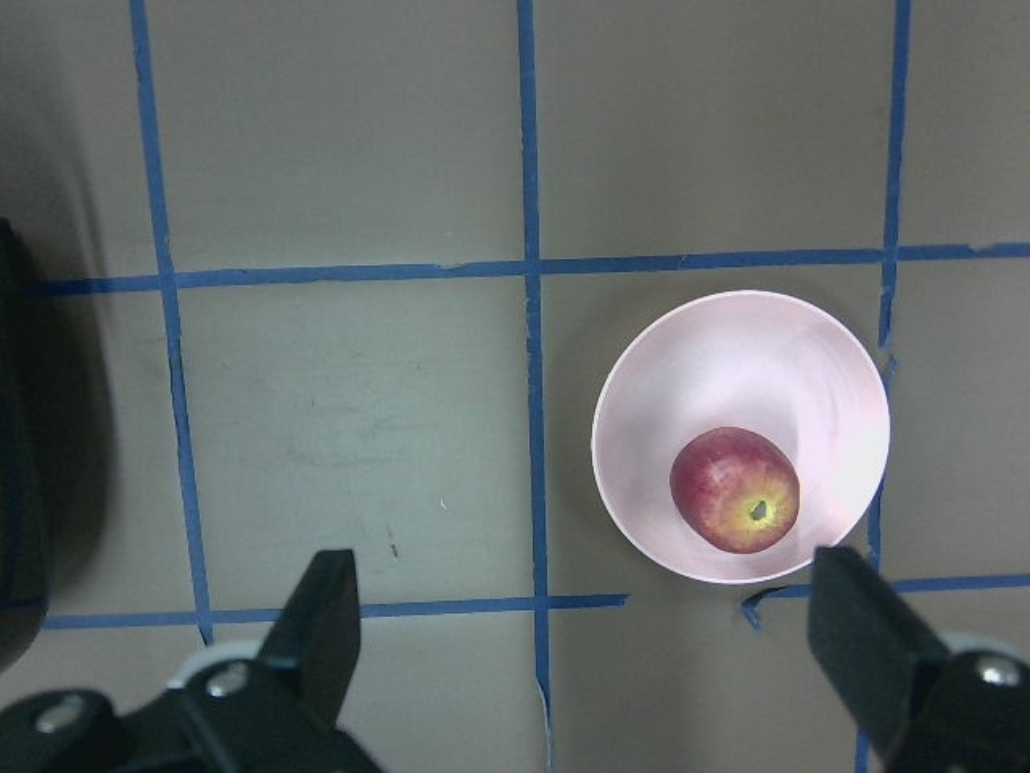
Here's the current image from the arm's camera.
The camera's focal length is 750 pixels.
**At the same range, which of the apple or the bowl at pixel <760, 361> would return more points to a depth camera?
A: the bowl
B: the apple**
A

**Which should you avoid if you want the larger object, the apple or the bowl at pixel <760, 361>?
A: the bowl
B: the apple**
B

